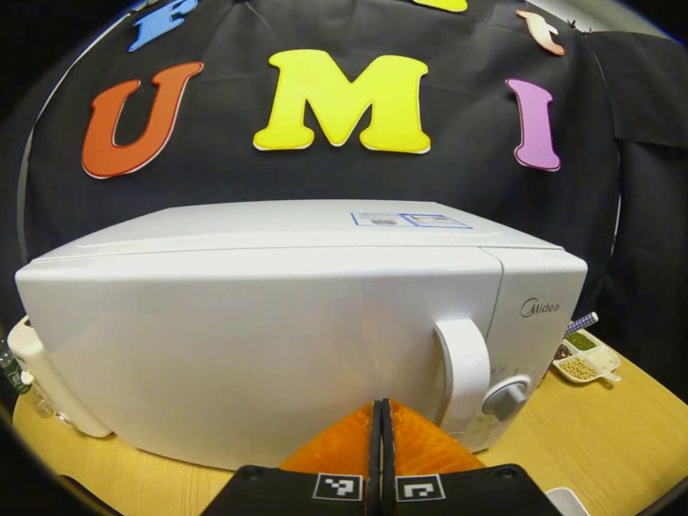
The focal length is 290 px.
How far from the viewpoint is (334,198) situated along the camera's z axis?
0.521 meters

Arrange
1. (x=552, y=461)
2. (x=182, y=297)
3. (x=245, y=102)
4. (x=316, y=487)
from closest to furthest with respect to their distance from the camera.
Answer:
(x=316, y=487), (x=182, y=297), (x=552, y=461), (x=245, y=102)

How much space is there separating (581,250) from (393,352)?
793mm

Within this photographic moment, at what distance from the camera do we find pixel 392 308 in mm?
116

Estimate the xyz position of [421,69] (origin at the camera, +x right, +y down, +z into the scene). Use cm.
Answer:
(14.6, -48.4, 47.6)

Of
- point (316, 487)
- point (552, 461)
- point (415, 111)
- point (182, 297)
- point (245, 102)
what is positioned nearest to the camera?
point (316, 487)

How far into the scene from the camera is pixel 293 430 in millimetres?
140

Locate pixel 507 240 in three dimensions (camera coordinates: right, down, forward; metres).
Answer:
(0.100, -0.015, 0.153)

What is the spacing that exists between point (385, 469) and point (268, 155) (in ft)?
1.745

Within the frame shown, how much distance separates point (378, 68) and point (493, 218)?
0.459 m

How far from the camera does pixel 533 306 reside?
0.122m

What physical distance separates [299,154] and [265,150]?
66 millimetres

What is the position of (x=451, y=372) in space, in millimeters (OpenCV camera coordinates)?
(45, 56, 104)

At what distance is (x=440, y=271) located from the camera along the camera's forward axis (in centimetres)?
11.3

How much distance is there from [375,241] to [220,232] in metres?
0.090

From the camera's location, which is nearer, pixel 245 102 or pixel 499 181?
pixel 245 102

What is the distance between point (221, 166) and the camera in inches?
18.38

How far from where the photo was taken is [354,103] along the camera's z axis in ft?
1.579

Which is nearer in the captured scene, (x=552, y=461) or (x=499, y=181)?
(x=552, y=461)

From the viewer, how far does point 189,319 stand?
113 millimetres

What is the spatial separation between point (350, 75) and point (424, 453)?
0.640 m

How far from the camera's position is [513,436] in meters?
0.213

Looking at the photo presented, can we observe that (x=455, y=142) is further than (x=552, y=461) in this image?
Yes
